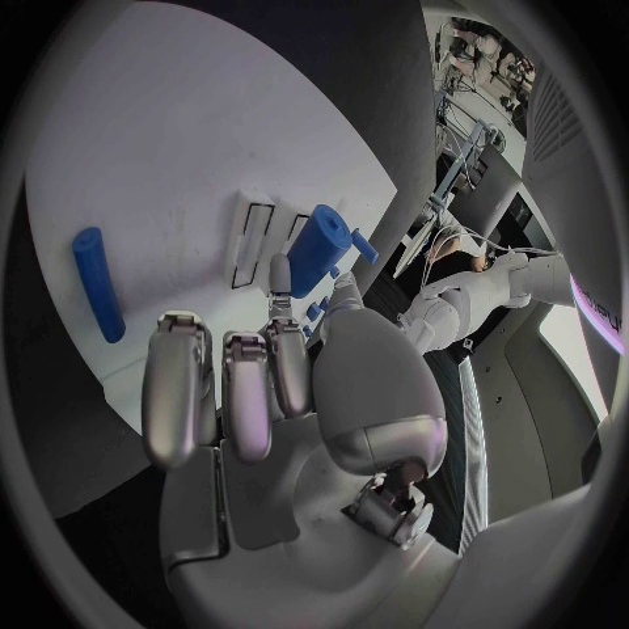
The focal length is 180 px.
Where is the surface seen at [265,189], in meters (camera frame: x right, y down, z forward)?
(-0.030, -0.067, 0.105)

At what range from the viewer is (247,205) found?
9.3 centimetres

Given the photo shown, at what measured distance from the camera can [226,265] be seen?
12.1 centimetres

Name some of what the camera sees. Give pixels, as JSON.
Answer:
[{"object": "plain blue rod", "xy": [98, 281]}]

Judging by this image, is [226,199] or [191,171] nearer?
[191,171]

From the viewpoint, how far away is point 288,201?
12.7 cm

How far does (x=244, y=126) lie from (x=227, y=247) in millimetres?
64

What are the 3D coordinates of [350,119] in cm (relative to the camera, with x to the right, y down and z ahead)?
(3.4, -12.8, 11.1)

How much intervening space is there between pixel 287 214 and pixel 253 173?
0.032 m

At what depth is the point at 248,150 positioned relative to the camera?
0.261 ft

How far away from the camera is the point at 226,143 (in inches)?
2.70

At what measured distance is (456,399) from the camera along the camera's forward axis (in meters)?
1.755

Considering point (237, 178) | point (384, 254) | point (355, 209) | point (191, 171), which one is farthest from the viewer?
point (384, 254)

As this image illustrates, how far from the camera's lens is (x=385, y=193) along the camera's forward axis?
0.242 meters

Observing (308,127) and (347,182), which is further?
(347,182)

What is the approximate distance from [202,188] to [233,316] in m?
0.110

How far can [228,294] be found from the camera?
0.144 metres

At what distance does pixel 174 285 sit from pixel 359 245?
0.208m
